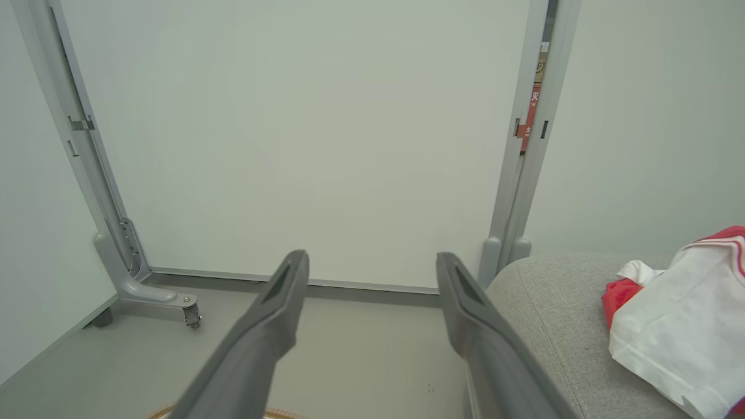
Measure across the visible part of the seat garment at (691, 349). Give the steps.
Physical span ≈ 13.2 cm
Endpoints: (691, 243), (691, 416)
Span in pixels = 416 − 243 = 173 px
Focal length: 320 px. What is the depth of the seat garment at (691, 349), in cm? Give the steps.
Distance from the camera = focal length × physical span ÷ span in pixels = 320 × 13.2 ÷ 173 = 24.4 cm
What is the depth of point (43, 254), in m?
0.632
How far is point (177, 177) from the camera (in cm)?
79.4
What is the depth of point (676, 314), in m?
0.246
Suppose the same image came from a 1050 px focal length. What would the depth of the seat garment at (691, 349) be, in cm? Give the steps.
Distance from the camera = focal length × physical span ÷ span in pixels = 1050 × 13.2 ÷ 173 = 80.1 cm
